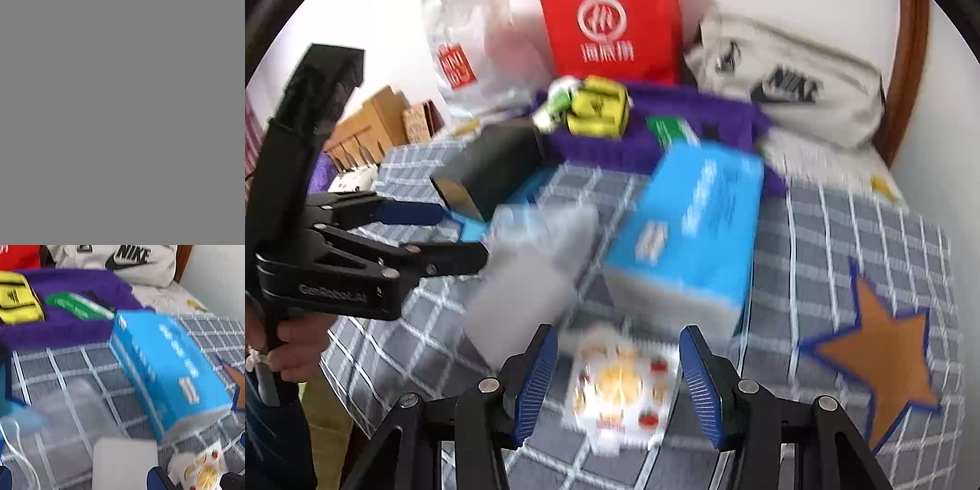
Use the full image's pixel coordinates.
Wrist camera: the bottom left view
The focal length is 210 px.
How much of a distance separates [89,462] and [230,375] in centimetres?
29.5

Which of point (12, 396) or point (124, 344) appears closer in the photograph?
point (12, 396)

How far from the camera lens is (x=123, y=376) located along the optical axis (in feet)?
0.851

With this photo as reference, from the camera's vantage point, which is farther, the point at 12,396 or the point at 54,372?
the point at 54,372

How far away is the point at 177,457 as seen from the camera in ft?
0.603

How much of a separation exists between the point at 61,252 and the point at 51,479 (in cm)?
44.2

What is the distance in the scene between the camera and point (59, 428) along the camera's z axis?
7.34 inches

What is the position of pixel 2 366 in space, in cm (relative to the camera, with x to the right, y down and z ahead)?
(-14.1, -0.7, 21.7)

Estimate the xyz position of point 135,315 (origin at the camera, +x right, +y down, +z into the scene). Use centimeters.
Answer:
(1.8, -6.6, 25.6)

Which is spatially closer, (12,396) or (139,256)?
(12,396)

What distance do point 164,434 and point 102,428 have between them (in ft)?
0.203

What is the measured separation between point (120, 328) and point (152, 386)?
88 millimetres

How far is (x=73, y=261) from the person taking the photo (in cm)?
39.7

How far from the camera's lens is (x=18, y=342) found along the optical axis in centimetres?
23.1

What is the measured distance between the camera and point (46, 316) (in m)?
0.300

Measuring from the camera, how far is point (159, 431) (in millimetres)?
201

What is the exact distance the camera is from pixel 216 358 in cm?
36.1
